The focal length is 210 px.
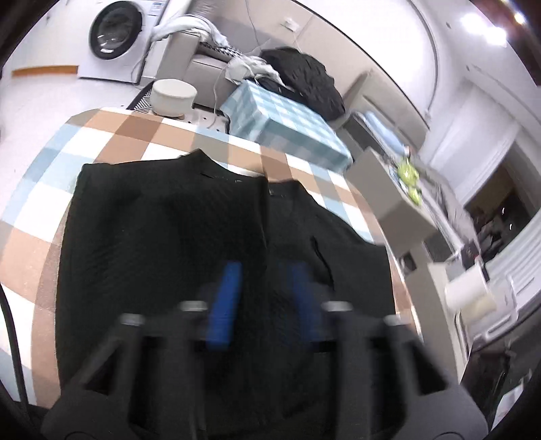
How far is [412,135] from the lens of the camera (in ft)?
9.724

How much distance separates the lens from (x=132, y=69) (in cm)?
116.8

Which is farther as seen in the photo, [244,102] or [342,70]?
[342,70]

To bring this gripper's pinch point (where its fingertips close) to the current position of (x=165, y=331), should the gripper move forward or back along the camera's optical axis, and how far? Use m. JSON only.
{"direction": "back", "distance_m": 0.065}

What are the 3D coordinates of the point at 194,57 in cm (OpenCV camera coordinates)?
(-51.1, -114.1, 114.5)

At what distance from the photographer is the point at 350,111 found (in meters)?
2.514

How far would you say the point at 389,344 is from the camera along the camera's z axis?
0.185ft

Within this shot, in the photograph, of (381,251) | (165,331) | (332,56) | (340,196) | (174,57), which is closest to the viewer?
(165,331)

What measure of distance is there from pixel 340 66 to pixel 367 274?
271.5cm

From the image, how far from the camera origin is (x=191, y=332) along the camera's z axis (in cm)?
6.7

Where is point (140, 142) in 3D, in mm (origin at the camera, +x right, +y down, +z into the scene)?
(-203, -115, 284)

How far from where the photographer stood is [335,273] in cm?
27.4

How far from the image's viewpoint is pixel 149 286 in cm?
16.7

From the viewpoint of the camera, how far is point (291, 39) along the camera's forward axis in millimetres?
1699

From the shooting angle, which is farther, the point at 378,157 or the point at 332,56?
the point at 332,56

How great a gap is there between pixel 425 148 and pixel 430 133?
334 mm

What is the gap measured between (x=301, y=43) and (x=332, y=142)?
1.630 meters

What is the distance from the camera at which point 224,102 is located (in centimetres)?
138.0

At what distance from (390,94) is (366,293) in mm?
3297

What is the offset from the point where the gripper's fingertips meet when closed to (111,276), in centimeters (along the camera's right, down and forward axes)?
(-14.6, 2.6, 2.2)

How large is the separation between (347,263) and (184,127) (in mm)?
382

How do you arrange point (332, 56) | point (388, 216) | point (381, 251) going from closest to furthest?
point (381, 251) < point (388, 216) < point (332, 56)

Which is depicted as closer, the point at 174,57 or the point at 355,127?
the point at 174,57

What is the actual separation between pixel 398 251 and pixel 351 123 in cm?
214.0

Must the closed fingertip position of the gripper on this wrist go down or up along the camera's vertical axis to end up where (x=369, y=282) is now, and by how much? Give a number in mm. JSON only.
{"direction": "down", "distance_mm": 76}

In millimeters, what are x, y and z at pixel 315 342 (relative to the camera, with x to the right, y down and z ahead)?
(18, 45, 61)

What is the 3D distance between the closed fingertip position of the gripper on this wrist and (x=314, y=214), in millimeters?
241
